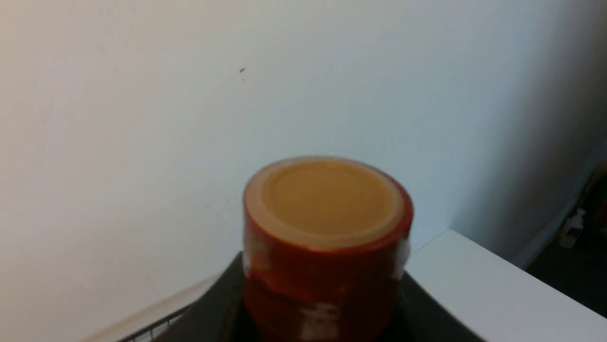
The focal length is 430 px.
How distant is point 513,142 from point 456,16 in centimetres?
51.0

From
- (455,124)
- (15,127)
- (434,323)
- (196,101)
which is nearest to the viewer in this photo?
(434,323)

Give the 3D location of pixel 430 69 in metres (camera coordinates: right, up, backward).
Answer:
(0.177, 0.151, -0.608)

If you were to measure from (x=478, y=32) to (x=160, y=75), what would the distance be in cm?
50.3

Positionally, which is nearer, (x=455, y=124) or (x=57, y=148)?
(x=57, y=148)

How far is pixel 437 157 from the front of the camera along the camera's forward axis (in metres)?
0.762

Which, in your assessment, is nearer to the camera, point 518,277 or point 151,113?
point 151,113

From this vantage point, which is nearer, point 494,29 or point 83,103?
point 83,103

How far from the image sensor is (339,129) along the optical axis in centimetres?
53.3

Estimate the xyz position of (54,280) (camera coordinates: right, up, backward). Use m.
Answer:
(-0.216, -0.090, -0.371)

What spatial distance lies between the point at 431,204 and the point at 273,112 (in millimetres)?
507

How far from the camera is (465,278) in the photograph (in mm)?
848

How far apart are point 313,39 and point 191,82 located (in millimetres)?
139

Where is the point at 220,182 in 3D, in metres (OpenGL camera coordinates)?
(-0.088, -0.007, -0.445)

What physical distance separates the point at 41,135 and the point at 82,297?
16.8cm

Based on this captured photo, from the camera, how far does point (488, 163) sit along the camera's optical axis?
0.947 m

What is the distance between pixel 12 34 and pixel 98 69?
56 mm

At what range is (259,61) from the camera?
0.402 meters

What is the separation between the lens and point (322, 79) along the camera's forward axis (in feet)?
1.545

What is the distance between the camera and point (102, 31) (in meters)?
0.301

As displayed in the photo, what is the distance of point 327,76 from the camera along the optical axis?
0.474 meters

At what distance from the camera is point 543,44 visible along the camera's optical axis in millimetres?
842

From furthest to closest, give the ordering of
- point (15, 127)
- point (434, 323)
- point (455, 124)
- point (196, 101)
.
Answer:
point (455, 124) > point (196, 101) > point (15, 127) > point (434, 323)
